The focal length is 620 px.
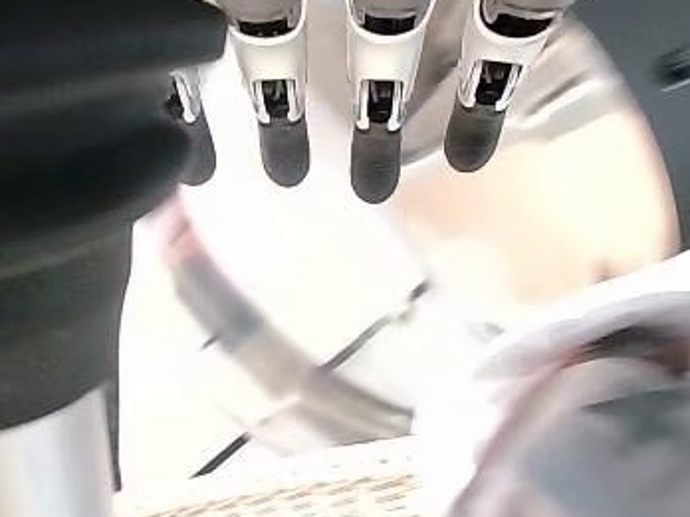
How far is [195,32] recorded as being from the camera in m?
0.061

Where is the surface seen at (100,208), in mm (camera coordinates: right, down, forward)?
(-23, -5, 58)

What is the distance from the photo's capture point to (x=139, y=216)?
0.062m

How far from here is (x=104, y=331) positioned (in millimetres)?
67

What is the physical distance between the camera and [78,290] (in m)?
0.062

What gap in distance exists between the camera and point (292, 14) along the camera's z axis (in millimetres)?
138

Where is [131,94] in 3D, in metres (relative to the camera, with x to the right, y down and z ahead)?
(-0.020, -0.015, 0.059)

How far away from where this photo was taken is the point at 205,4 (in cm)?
6.3

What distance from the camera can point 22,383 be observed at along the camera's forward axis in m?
0.062

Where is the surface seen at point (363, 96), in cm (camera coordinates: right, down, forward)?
(0.5, -4.3, 17.8)

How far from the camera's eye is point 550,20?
0.142 m

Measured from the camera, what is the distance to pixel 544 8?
13.0 cm
